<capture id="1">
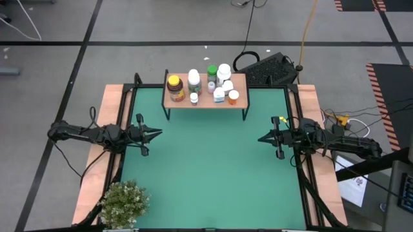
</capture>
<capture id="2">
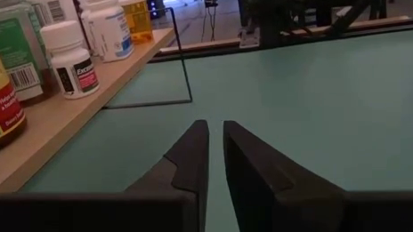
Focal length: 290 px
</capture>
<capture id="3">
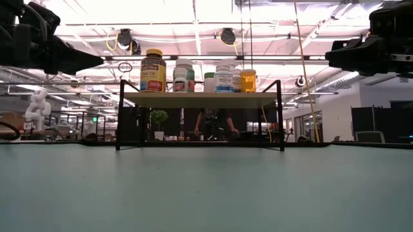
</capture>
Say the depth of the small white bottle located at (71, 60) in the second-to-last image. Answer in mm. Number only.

259

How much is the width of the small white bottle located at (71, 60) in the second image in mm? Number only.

35

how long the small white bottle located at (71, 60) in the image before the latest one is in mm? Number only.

70

